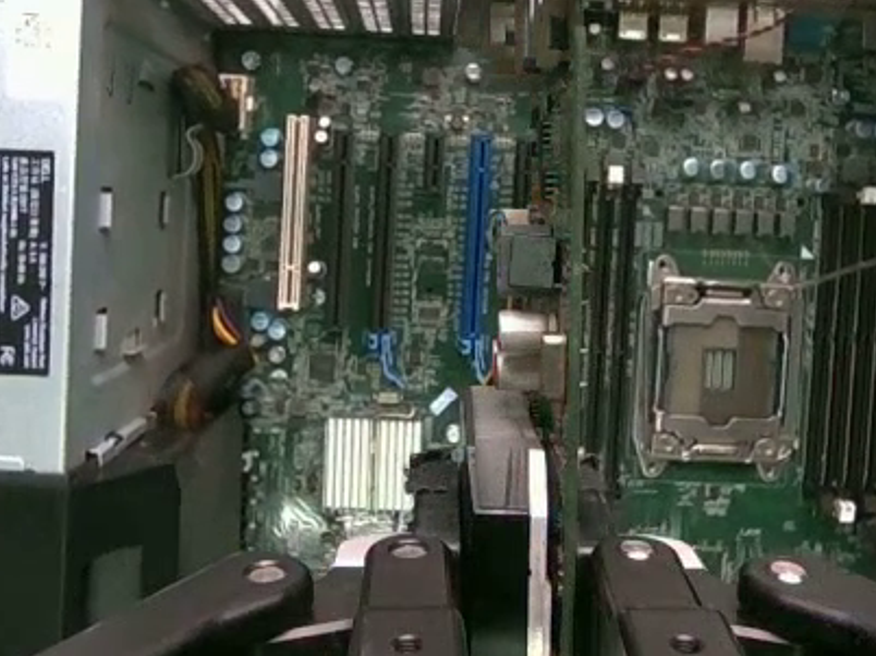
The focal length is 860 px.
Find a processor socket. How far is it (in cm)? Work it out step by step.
Position in the image: (711, 356)
Opposite edges: (714, 281), (716, 460)
Size in pixels = √((716 − 714)² + (460 − 281)²) = 179 px
Physical size ≈ 8.2 cm
Distance from the camera = focal length × physical size / size in pixels = 860 × 8.2 / 179 = 39.4 cm
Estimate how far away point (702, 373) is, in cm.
39.4
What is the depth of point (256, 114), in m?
0.39
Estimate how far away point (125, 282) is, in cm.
29.2
